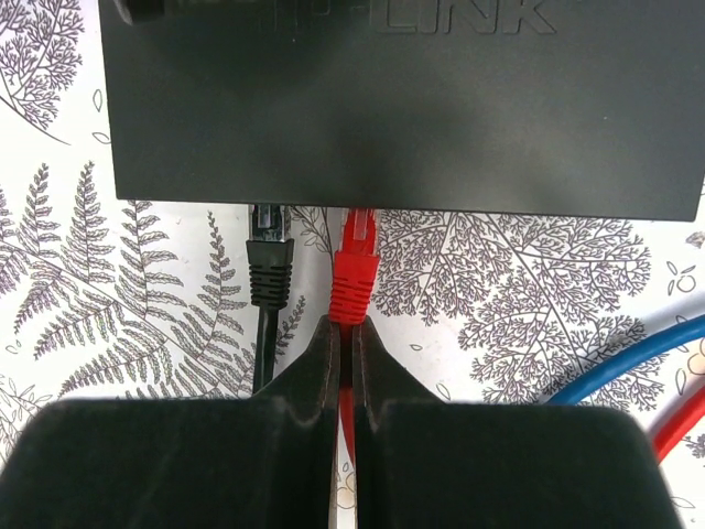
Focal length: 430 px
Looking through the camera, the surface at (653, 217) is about 11 centimetres away.
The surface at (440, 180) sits 12 centimetres from the camera.
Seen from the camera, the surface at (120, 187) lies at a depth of 12 centimetres.
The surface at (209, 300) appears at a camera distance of 16 centimetres.
